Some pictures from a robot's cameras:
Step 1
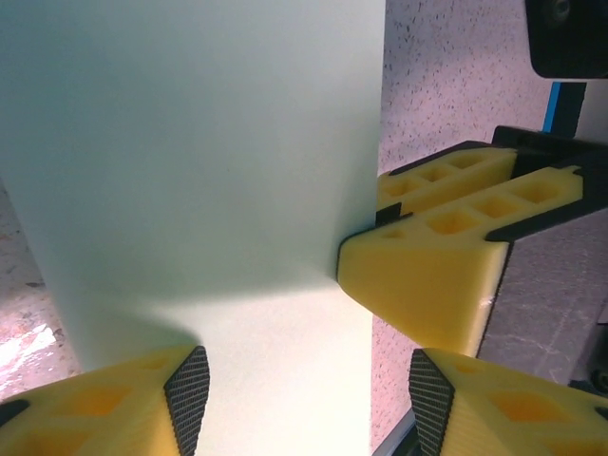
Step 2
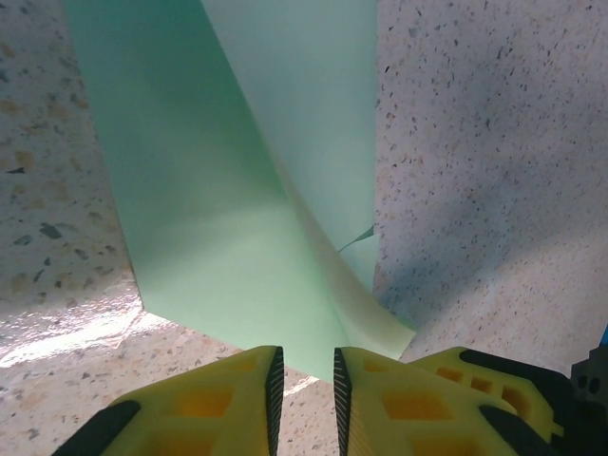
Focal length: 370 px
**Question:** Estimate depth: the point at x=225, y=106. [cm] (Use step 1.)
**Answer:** Approx. 7.8 cm

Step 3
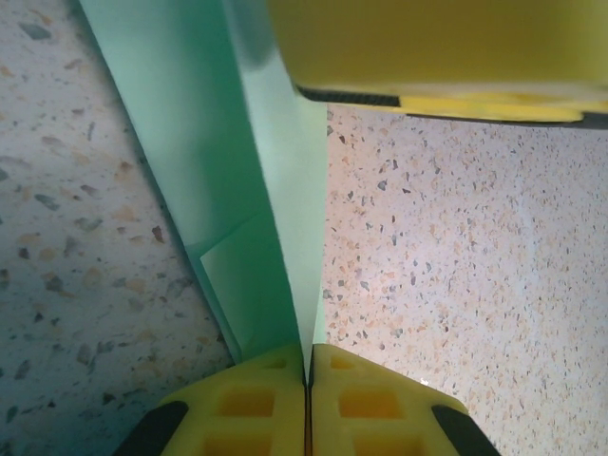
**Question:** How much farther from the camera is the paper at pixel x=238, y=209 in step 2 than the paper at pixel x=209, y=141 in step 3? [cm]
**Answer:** 3.4 cm

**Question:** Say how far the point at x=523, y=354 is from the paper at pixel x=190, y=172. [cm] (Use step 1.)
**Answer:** Approx. 9.2 cm

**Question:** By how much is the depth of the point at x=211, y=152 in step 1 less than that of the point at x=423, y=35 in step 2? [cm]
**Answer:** 6.2 cm

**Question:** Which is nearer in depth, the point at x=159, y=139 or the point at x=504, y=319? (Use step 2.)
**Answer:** The point at x=159, y=139

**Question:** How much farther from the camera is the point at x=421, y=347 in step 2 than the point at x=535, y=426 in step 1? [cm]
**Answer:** 16.0 cm

